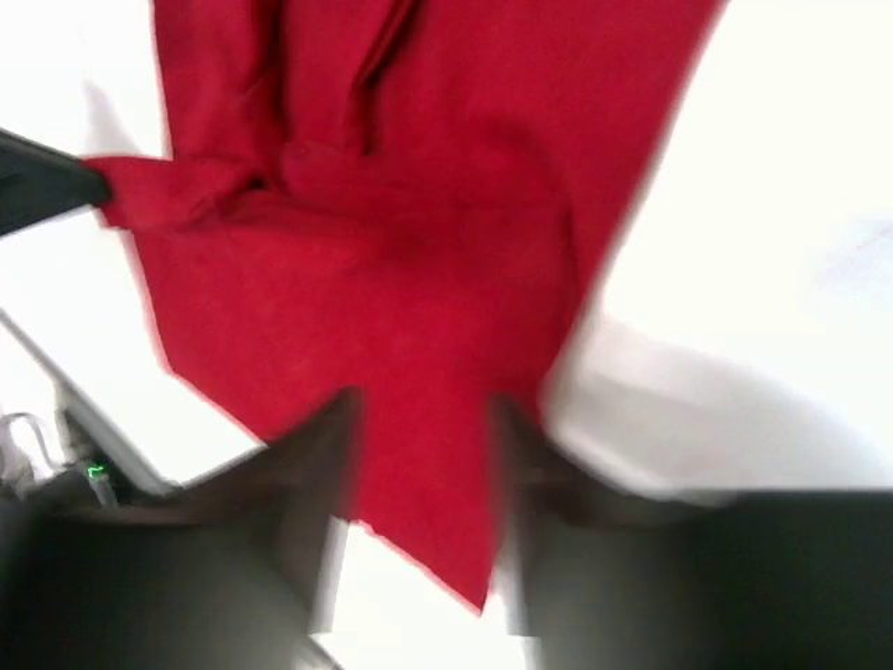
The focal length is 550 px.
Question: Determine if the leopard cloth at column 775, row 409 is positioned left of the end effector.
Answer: no leopard cloth in view

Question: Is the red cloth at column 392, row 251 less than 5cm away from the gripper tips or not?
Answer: no

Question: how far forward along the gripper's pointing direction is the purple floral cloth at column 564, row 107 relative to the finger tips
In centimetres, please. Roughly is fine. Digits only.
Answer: not found

